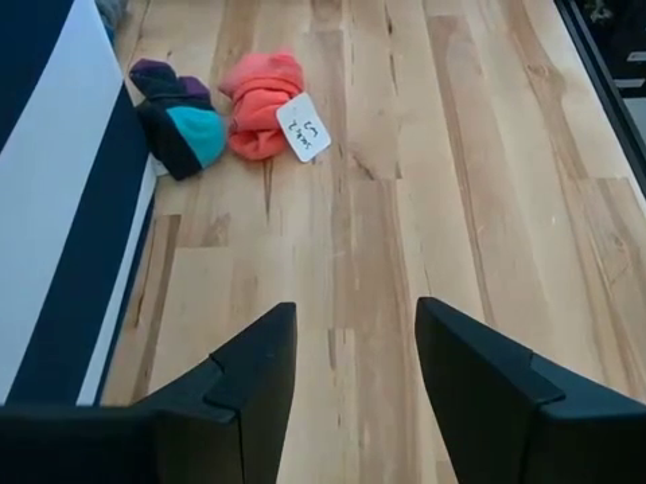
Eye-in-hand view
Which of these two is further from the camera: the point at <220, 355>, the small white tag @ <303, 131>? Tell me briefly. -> The small white tag @ <303, 131> is further.
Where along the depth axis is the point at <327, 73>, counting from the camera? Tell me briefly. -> The camera is 43.1 centimeters from the point at <327, 73>.
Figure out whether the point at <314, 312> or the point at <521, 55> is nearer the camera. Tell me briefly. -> I'd say the point at <314, 312>.
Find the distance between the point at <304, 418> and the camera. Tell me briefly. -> Estimated at 26.7 centimeters.
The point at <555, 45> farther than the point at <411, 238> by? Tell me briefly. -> Depth difference is 10.8 centimeters.
